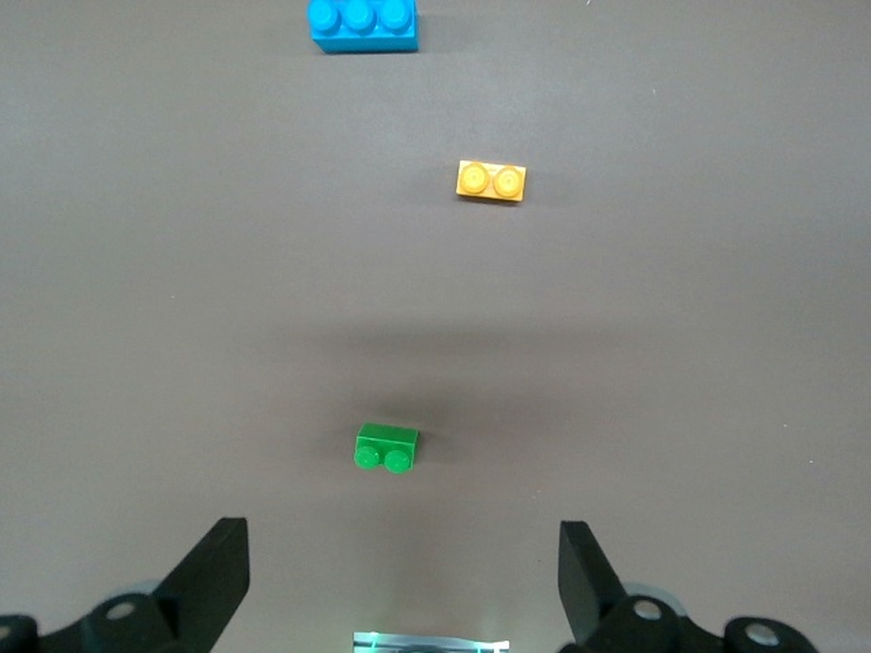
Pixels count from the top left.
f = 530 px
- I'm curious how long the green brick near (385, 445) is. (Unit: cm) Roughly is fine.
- 6 cm
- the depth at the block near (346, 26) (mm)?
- 464 mm
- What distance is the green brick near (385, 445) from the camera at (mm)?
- 558 mm
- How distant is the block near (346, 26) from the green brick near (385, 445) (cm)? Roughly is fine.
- 40 cm
